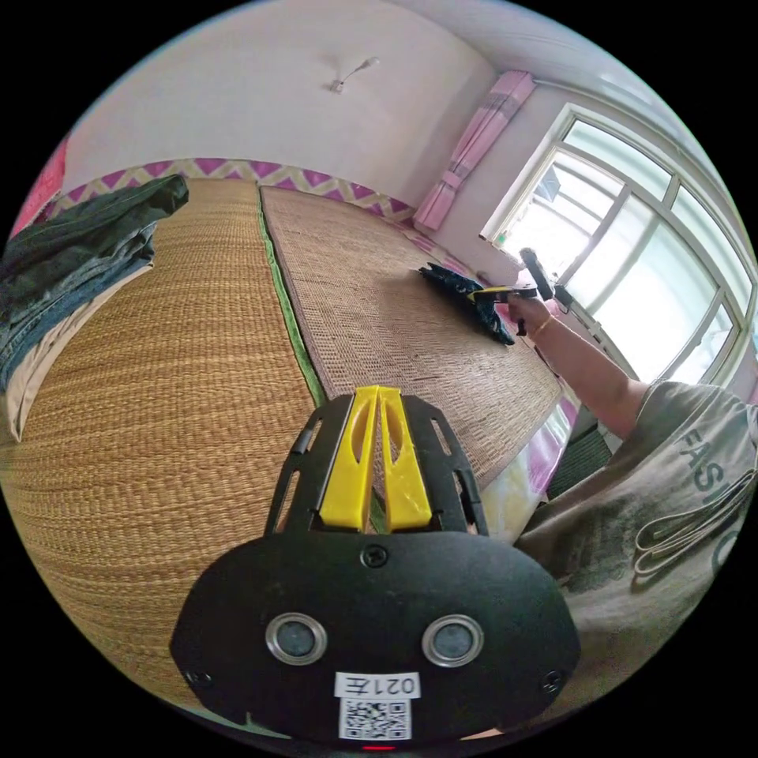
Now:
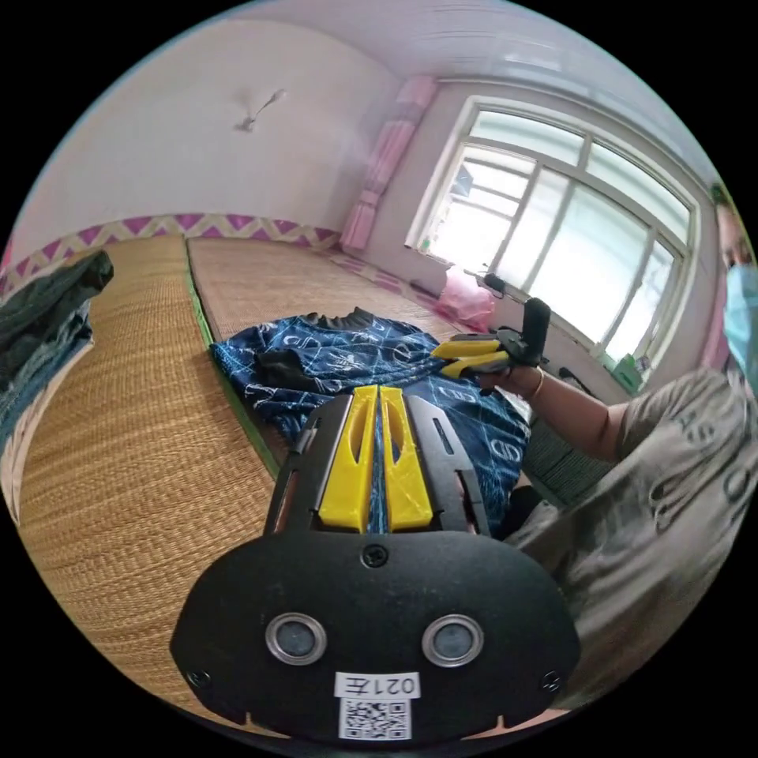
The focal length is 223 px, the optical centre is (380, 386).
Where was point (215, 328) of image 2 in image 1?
[287, 273]
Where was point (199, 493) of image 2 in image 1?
[247, 435]
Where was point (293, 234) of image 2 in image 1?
[367, 200]
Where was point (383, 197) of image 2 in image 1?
[465, 183]
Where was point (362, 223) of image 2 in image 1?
[440, 203]
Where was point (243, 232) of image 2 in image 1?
[318, 189]
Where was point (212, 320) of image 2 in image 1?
[285, 265]
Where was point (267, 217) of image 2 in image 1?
[344, 179]
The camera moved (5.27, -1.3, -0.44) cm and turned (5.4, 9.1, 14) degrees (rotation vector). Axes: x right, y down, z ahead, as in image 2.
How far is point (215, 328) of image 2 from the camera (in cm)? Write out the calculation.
In image 1: (287, 273)
Lens distortion: too large to triangulate
Depth by eye: about 43.2 cm
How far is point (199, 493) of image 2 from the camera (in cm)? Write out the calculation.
In image 1: (247, 435)
Lens distortion: too large to triangulate
Depth by eye: about 19.3 cm
